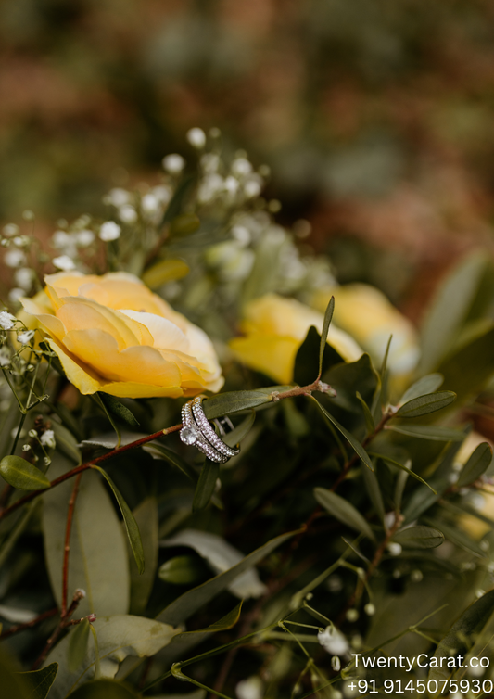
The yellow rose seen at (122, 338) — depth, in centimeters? About 16.2 cm
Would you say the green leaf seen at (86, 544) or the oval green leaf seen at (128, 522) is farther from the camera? The green leaf
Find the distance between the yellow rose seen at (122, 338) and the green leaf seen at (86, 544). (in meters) About 0.072 m
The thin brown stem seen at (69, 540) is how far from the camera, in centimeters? About 18.4 cm
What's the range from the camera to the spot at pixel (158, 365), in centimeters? About 15.9 cm
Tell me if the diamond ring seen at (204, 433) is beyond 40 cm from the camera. Nope
